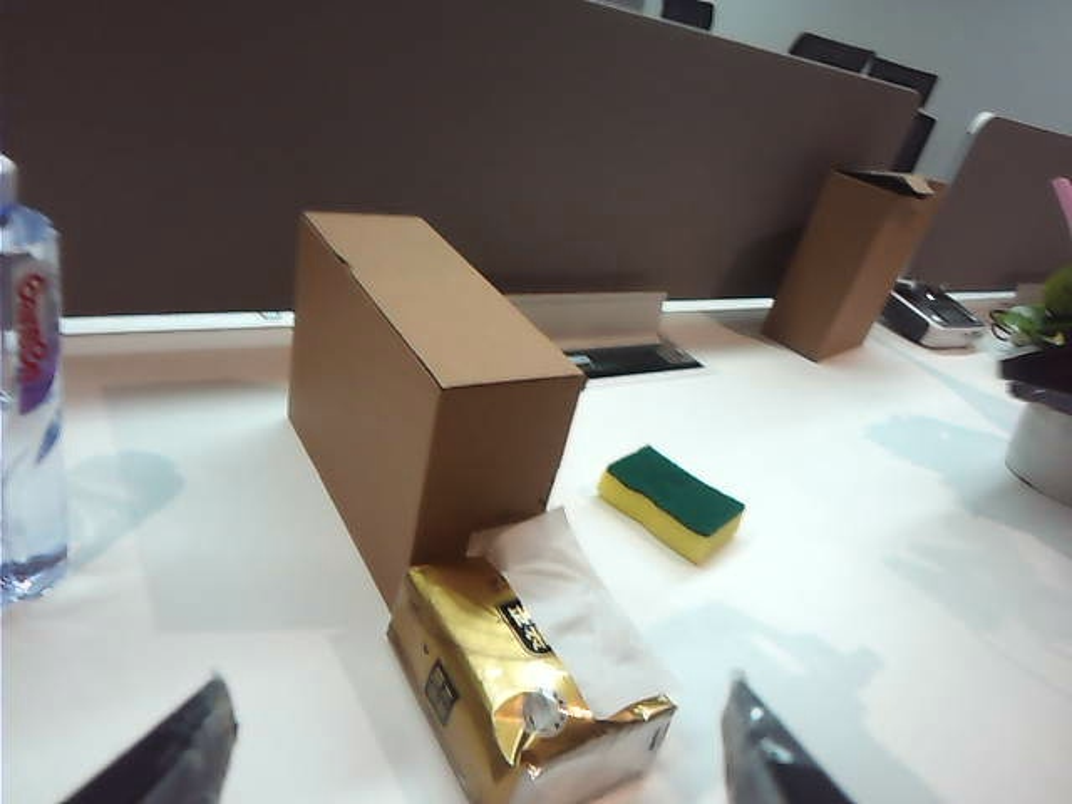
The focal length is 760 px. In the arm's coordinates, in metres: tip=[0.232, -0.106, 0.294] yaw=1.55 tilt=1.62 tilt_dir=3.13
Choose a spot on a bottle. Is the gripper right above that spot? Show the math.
Bottle: at (30, 386)
Where the gripper would land: below the image
Gap right in the image ~ -0.214 m
Gap up in the image ~ 0.251 m
Image right, in the arm's axes = (cos(yaw), sin(yaw)) = (cos(1.55), sin(1.55)) = (0.021, 1.000)
Image up, in the arm's axes = (-sin(yaw), cos(yaw)) = (-1.000, 0.021)
Move = gap right * image right + gap up * image up = -0.214 * (0.021, 1.000) + 0.251 * (-1.000, 0.021) = (-0.255, -0.209) m
New position = tip + move = (0.232, -0.106) + (-0.255, -0.209) = (-0.023, -0.315) m
Distance to move = sqrt((-0.255)**2 + (-0.209)**2) = 0.330 m
Lined up (within 0.02 m)? 0.330 >= 0.02, so no
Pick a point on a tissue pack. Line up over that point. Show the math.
Tissue pack: at (521, 687)
Where the gripper would land: below the image
Gap right in the image ~ 0.035 m
Gap up in the image ~ 0.204 m
Image right, in the arm's axes = (cos(yaw), sin(yaw)) = (cos(1.55), sin(1.55)) = (0.021, 1.000)
Image up, in the arm's axes = (-sin(yaw), cos(yaw)) = (-1.000, 0.021)
Move = gap right * image right + gap up * image up = 0.035 * (0.021, 1.000) + 0.204 * (-1.000, 0.021) = (-0.203, 0.039) m
New position = tip + move = (0.232, -0.106) + (-0.203, 0.039) = (0.029, -0.067) m
Distance to move = sqrt((-0.203)**2 + 0.039**2) = 0.207 m
Lined up before moving (within 0.02 m)? 0.207 >= 0.02, so no
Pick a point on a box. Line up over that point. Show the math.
Box: at (421, 386)
Where the gripper would land: below the image
Gap right in the image ~ -0.042 m
Gap up in the image ~ 0.290 m
Image right, in the arm's axes = (cos(yaw), sin(yaw)) = (cos(1.55), sin(1.55)) = (0.021, 1.000)
Image up, in the arm's axes = (-sin(yaw), cos(yaw)) = (-1.000, 0.021)
Move = gap right * image right + gap up * image up = -0.042 * (0.021, 1.000) + 0.290 * (-1.000, 0.021) = (-0.291, -0.036) m
New position = tip + move = (0.232, -0.106) + (-0.291, -0.036) = (-0.059, -0.142) m
Distance to move = sqrt((-0.291)**2 + (-0.036)**2) = 0.293 m
Lined up before moving (within 0.02 m)? 0.293 >= 0.02, so no
